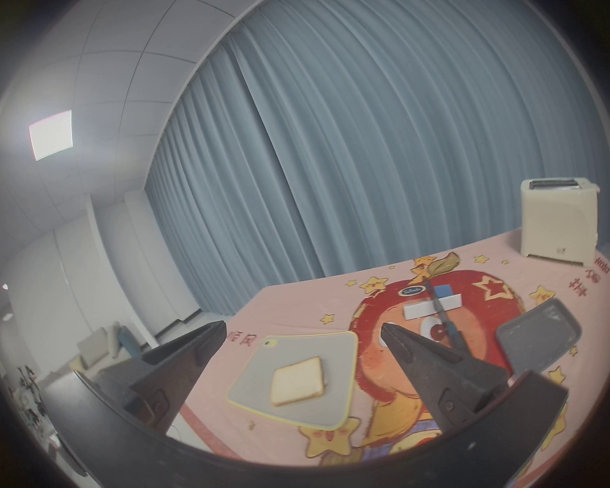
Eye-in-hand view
Between the spot at (x=445, y=176) and the spot at (x=191, y=285), the more distant from the lens is the spot at (x=191, y=285).
The spot at (x=171, y=131) sits 5 ft from the camera.
The segment joining the spot at (x=171, y=131) and the spot at (x=273, y=265) has a length of 7 ft.
From the spot at (x=201, y=298) to the spot at (x=417, y=350) it is 11 ft.
Between the spot at (x=201, y=298) and the spot at (x=417, y=350), the one closer to the camera is the spot at (x=417, y=350).
The depth at the spot at (x=273, y=265) is 5 ft.
The camera is separated from the spot at (x=184, y=262) by 8 ft.
From the spot at (x=184, y=262) to the spot at (x=191, y=285) it is 2 ft.
